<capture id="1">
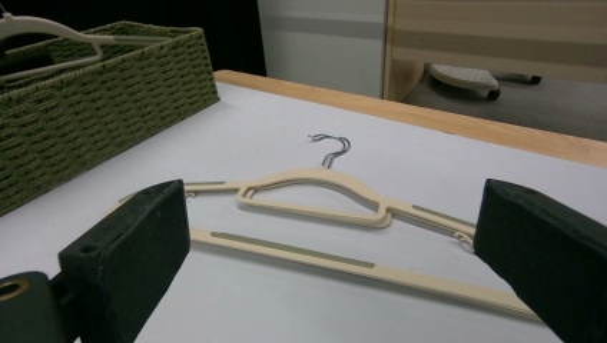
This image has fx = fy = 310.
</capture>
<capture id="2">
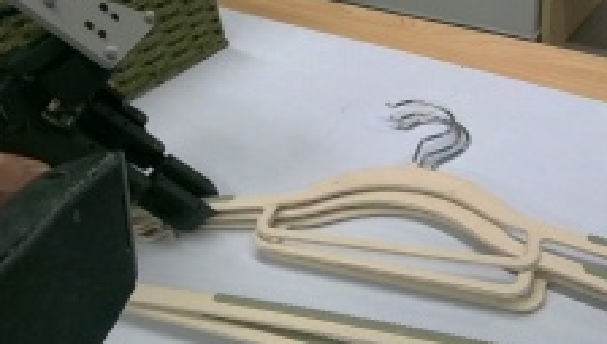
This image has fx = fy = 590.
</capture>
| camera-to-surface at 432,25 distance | 577 mm |
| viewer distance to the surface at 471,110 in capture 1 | 1649 mm |
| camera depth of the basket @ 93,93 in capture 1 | 393 mm |
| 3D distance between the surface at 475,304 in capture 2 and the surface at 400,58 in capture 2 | 263 mm |
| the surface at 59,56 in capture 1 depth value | 552 mm |
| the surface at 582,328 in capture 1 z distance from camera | 65 mm |
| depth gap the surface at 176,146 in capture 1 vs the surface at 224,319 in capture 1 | 210 mm |
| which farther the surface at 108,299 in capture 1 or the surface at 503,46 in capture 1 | The surface at 503,46 in capture 1 |
